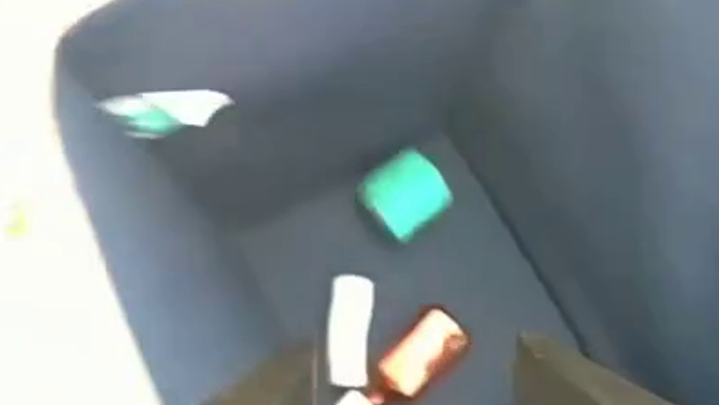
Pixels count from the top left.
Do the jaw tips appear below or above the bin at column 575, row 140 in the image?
Below.
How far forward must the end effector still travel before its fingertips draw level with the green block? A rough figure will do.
About 335 mm.
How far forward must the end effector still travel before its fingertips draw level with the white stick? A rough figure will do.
About 307 mm.
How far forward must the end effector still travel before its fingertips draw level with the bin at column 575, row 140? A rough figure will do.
About 275 mm.
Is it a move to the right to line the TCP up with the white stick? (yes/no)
No.
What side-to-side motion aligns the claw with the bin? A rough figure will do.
125 mm right.
